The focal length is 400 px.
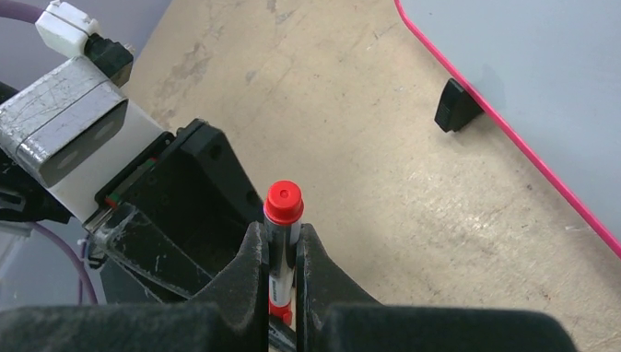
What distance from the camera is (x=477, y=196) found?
23.7cm

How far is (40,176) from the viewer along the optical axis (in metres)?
0.143

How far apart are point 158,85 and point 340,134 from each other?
1.229 ft

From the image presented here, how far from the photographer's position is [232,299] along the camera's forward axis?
0.268 ft

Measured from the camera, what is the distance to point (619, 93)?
0.139m

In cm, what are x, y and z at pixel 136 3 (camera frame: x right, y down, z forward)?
(-29.0, -28.9, 65.9)

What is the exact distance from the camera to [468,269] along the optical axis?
0.226 meters

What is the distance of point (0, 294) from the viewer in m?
0.709

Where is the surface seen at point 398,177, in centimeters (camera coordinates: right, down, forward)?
(5.9, 0.1, 27.4)

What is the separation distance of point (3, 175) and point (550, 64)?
0.851 ft

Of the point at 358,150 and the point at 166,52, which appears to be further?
the point at 166,52

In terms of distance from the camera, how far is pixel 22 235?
722 mm

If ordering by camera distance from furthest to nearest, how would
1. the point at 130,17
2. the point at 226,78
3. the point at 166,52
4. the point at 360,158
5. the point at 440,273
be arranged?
the point at 130,17 → the point at 166,52 → the point at 226,78 → the point at 360,158 → the point at 440,273

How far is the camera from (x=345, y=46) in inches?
13.85

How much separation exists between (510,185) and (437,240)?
0.051 meters

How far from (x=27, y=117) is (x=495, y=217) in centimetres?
22.7

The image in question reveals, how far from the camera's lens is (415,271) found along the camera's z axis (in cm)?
24.4

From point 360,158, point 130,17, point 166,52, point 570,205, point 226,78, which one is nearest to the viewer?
point 570,205

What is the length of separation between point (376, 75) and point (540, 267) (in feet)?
0.590

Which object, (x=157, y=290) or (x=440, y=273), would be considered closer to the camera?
(x=157, y=290)

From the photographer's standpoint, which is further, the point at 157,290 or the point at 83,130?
the point at 157,290

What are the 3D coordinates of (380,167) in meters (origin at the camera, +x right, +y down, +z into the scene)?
(0.049, -0.006, 0.285)

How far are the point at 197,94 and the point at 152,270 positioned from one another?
0.357 metres
